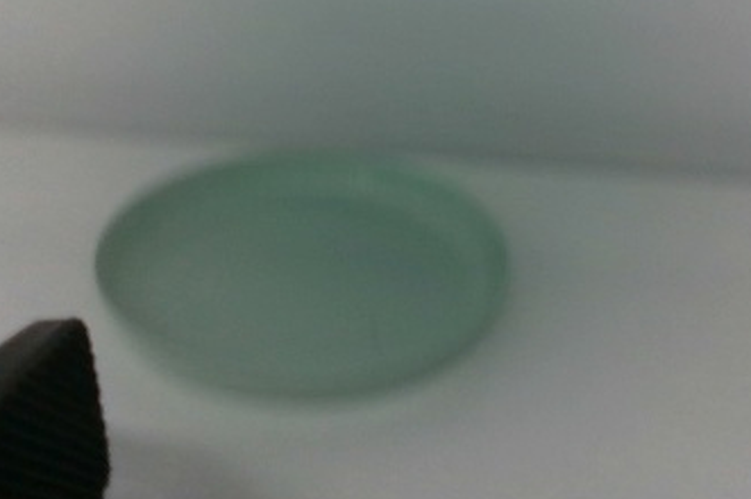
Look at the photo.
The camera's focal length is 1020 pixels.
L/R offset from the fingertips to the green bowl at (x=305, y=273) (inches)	left by 2.4
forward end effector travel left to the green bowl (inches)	13.1
